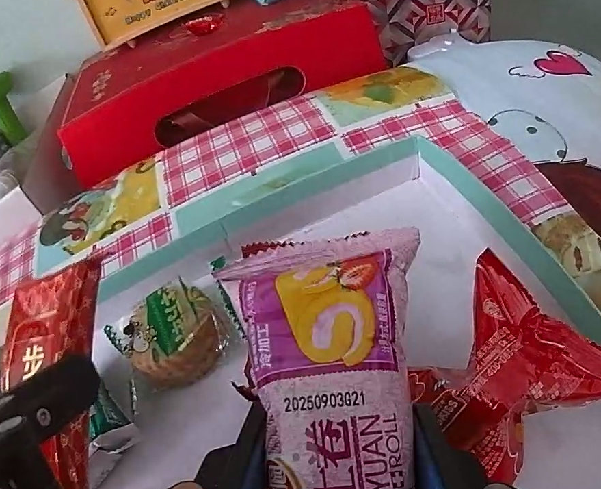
Need depth of point 502,304 from the camera. Give it in centimetres. 12.5 centimeters
What's the camera depth reading for the crumpled red packet at 526,361? Give it in centimetres. 11.0 centimeters
Point 20,35 nearer to the lens than the green-wrapped cake? Return a boolean. False
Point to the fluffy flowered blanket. I can't tell, because I don't see any fluffy flowered blanket.
How far off is the purple Swiss roll packet from whoever took this picture? Give it in centimetres. 10.4 centimeters
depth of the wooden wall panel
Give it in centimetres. I can't tell, because I don't see any wooden wall panel.
